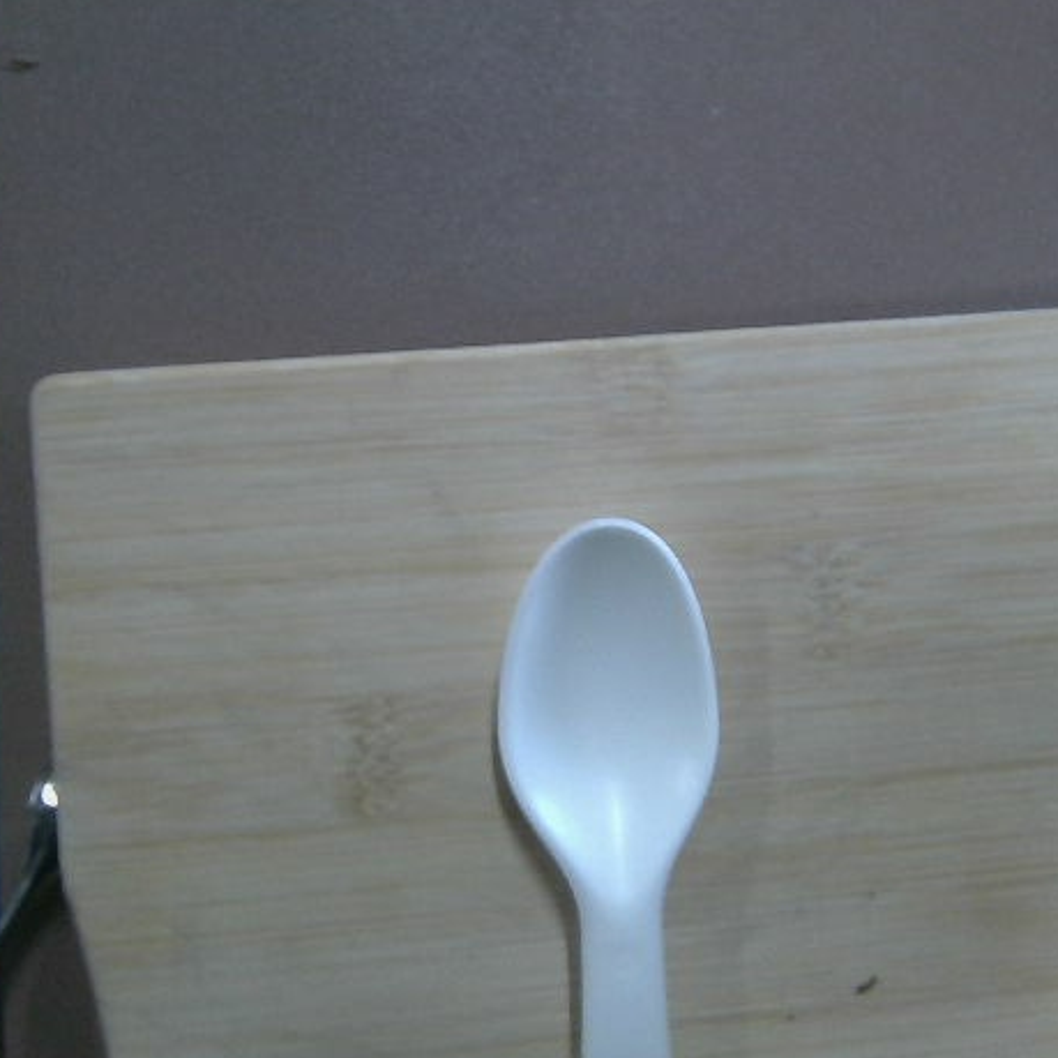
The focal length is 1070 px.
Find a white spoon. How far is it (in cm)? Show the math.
Location: (607, 697)
Opposite edges: (522, 806), (699, 806)
Span in the image = 699 − 522 = 177 px
Actual span ≈ 2.7 cm
Distance from the camera = focal length × actual span ÷ span in the image = 1070 × 2.7 ÷ 177 = 16.3 cm
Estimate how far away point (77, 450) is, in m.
0.164
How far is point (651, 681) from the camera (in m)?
0.161
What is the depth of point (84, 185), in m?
0.178
